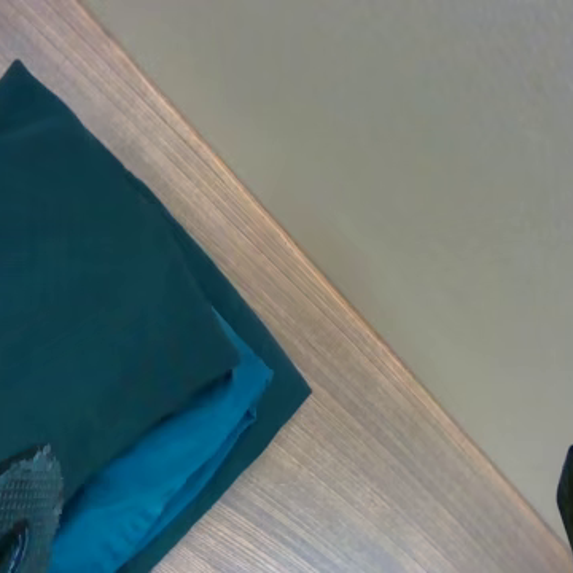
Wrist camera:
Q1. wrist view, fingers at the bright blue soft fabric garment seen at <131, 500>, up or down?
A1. Needs to go down.

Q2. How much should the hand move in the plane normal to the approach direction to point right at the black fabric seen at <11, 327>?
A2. Move the gripper 5.0 inches left and 1.5 inches down.

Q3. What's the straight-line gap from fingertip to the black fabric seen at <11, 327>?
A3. My estimate: 7.0 inches.

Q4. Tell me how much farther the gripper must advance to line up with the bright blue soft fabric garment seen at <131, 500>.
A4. Approximately 4.7 inches.

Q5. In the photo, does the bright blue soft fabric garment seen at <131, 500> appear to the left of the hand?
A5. yep

